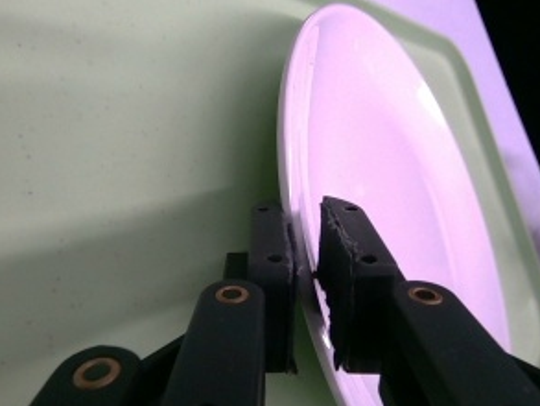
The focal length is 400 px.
What's the depth of the plate at [393, 170] in this frame? Answer: around 8.4 in
What is the true 3D distance from point [45, 185] to the plate at [393, 170]? Answer: around 6.6 in
How far does point [140, 47] lie from the point of view of this shot? Answer: around 5.0 in
Report the depth value at point [102, 342]. Answer: around 3.8 in
